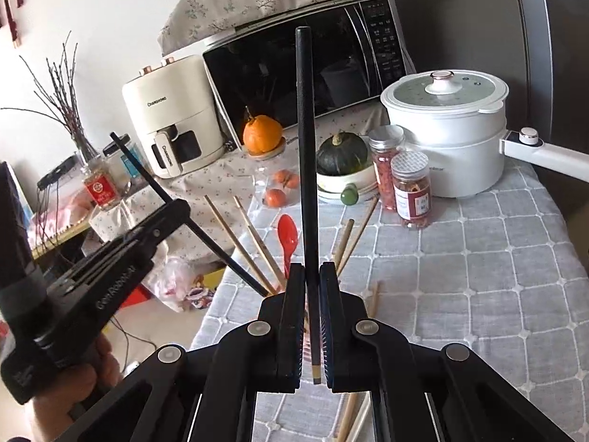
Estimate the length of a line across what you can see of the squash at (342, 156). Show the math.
Physical span ≈ 8.3 cm
Edge pixels: (338, 132), (345, 174)
Span in the image = √((345 - 338)² + (174 - 132)²) = 43 px
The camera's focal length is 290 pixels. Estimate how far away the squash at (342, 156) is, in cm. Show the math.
Distance = focal length · physical span / span in the image = 290 · 8.3 / 43 = 56.0 cm
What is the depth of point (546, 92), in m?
0.417
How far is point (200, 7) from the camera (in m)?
0.459
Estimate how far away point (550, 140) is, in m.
0.458
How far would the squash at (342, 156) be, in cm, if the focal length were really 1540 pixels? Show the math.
Distance = focal length · physical span / span in the image = 1540 · 8.3 / 43 = 297.3 cm
